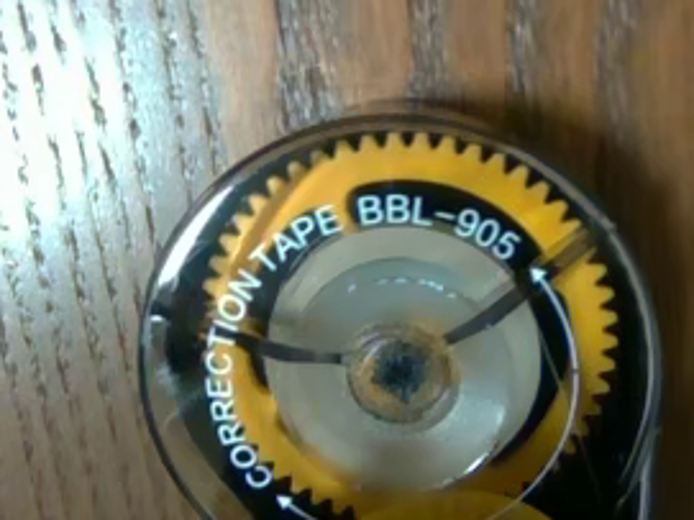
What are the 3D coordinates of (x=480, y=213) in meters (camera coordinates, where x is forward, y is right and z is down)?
(0.073, 0.012, -0.004)

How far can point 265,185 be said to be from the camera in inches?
3.01

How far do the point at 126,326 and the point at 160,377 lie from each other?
0.01m

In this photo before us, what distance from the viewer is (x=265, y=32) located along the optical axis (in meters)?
0.08

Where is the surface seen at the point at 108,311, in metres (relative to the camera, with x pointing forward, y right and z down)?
(0.093, -0.025, 0.006)

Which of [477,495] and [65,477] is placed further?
[65,477]

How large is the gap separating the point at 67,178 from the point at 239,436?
0.107ft

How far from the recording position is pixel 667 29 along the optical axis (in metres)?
0.08

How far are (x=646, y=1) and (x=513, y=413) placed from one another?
4.1cm

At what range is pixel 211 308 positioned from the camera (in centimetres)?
7.9

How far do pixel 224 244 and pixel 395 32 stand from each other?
0.03 meters

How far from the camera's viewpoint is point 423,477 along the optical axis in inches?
3.04

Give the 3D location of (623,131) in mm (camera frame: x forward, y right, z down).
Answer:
(81, 28, -13)

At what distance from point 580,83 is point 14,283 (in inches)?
2.47

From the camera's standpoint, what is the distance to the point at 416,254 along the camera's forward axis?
0.07 m

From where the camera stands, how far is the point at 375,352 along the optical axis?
77mm

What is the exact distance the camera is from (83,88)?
0.09 m

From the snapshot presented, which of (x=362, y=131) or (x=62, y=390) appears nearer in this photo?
(x=362, y=131)

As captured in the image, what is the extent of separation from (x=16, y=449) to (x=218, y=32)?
5.2 cm

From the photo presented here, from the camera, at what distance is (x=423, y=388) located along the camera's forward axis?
7.6 cm
